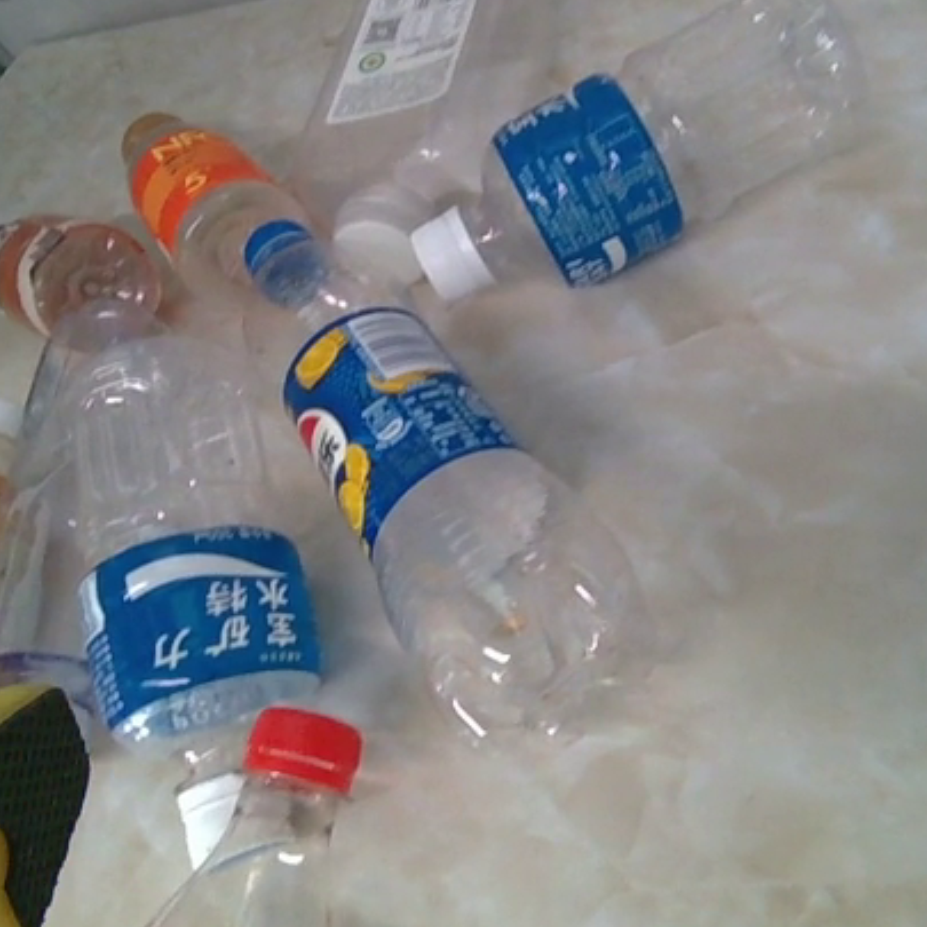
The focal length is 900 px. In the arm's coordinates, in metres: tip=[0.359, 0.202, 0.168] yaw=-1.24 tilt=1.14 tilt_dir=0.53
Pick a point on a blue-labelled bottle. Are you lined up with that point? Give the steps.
Blue-labelled bottle: at (513, 603)
Where the gripper would land, going straight down: (784, 914)
Offset right in the image ≈ -0.045 m
Offset up in the image ≈ 0.063 m
Image right, in the arm's axes = (cos(yaw), sin(yaw)) = (cos(-1.24), sin(-1.24)) = (0.325, -0.946)
Image up, in the arm's axes = (-sin(yaw), cos(yaw)) = (0.946, 0.325)
Move = offset right × image right + offset up × image up = -0.045 × (0.325, -0.946) + 0.063 × (0.946, 0.325) = (0.045, 0.063) m
Goal = tip + move = (0.359, 0.202) + (0.045, 0.063) = (0.404, 0.265) m
Length of the move = √(0.045² + 0.063²) = 0.077 m
Lined up (within 0.02 m)? 0.077 ≥ 0.02, so no
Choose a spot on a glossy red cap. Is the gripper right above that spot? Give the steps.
Glossy red cap: at (300, 745)
Where the gripper would land, going straight down: (784, 914)
Offset right in the image ≈ -0.109 m
Offset up in the image ≈ 0.039 m
Image right, in the arm's axes = (cos(yaw), sin(yaw)) = (cos(-1.24), sin(-1.24)) = (0.325, -0.946)
Image up, in the arm's axes = (-sin(yaw), cos(yaw)) = (0.946, 0.325)
Move = offset right × image right + offset up × image up = -0.109 × (0.325, -0.946) + 0.039 × (0.946, 0.325) = (0.001, 0.116) m
Goal = tip + move = (0.359, 0.202) + (0.001, 0.116) = (0.360, 0.318) m
Length of the move = √(0.001² + 0.116²) = 0.116 m
Lined up (within 0.02 m)? 0.116 ≥ 0.02, so no
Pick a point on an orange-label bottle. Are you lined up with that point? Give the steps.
Orange-label bottle: at (188, 163)
Where the gripper would land, going straight down: (784, 914)
Offset right in the image ≈ -0.188 m
Offset up in the image ≈ 0.280 m
Image right, in the arm's axes = (cos(yaw), sin(yaw)) = (cos(-1.24), sin(-1.24)) = (0.325, -0.946)
Image up, in the arm's axes = (-sin(yaw), cos(yaw)) = (0.946, 0.325)
Move = offset right × image right + offset up × image up = -0.188 × (0.325, -0.946) + 0.280 × (0.946, 0.325) = (0.204, 0.269) m
Goal = tip + move = (0.359, 0.202) + (0.204, 0.269) = (0.563, 0.471) m
Length of the move = √(0.204² + 0.269²) = 0.338 m
Lined up (within 0.02 m)? 0.338 ≥ 0.02, so no
